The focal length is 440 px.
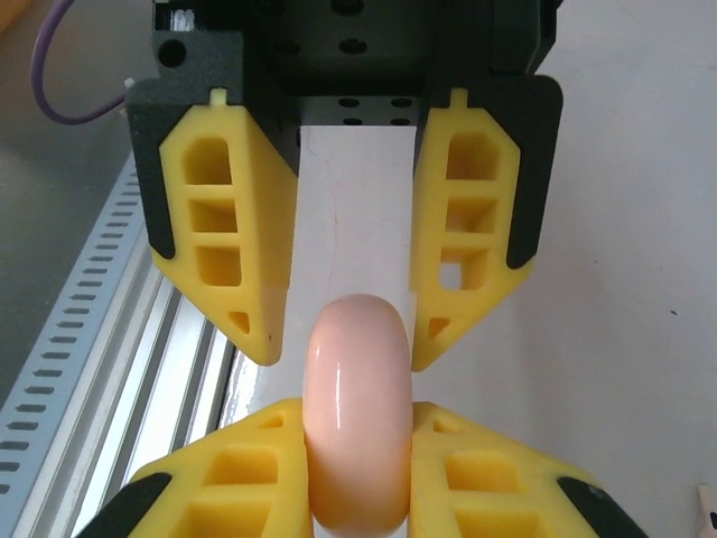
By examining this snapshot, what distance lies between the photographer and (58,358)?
28.6cm

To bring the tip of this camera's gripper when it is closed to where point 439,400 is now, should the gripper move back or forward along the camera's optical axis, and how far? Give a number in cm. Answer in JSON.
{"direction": "forward", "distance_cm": 16.0}

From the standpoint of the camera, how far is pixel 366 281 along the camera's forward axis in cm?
30.2

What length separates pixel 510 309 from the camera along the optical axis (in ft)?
0.933

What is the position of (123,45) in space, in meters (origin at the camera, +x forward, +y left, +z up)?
(0.497, 0.264, 0.254)

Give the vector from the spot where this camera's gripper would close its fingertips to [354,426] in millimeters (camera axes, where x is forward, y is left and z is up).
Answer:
(-22, 2, 8)

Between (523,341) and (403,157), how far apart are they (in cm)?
18.1

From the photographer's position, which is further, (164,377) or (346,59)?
(164,377)

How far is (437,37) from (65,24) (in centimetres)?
63.0

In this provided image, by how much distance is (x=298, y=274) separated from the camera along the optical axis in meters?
0.309

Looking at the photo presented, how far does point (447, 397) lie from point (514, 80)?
0.669 feet

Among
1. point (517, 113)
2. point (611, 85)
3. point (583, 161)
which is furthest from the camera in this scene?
point (611, 85)

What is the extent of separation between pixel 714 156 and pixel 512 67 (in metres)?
0.375

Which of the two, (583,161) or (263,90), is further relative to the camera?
(583,161)

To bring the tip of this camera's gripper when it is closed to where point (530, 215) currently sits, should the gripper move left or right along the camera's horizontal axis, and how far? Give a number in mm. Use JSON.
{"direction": "right", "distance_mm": 36}

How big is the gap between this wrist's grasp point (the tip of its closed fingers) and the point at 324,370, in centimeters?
2.4

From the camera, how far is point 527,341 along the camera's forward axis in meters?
0.272

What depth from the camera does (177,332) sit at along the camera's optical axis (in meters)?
0.290

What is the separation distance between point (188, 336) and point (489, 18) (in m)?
0.261

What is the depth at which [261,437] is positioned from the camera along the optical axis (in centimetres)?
7.4

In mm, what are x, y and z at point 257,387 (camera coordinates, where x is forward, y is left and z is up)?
(265, 59, -73)

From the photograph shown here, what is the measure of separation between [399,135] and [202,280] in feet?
1.040

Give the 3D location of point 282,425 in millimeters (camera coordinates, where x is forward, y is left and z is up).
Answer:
(80, 13, -29)

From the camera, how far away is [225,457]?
0.225ft

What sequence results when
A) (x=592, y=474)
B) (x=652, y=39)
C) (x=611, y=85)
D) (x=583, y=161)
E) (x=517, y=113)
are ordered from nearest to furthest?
(x=517, y=113), (x=592, y=474), (x=583, y=161), (x=611, y=85), (x=652, y=39)

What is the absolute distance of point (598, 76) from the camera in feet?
1.377

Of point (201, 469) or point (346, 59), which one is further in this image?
point (346, 59)
